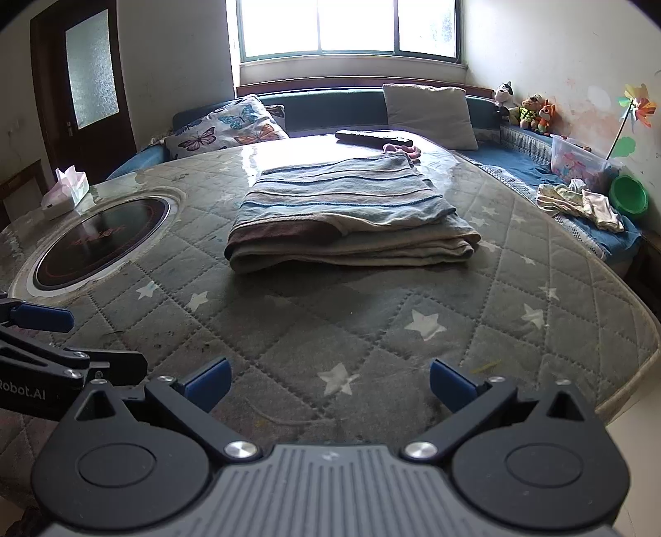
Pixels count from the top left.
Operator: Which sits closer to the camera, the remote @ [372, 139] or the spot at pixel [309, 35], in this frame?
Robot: the remote @ [372, 139]
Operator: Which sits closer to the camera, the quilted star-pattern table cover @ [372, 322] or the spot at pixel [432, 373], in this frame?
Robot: the spot at pixel [432, 373]
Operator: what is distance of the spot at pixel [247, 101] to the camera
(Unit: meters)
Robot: 1.532 m
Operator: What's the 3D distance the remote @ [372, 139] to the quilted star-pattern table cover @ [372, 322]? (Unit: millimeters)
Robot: 484 mm
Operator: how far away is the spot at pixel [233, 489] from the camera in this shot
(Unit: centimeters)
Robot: 4.3 cm
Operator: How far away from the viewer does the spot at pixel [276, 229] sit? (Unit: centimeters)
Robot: 23.3 cm
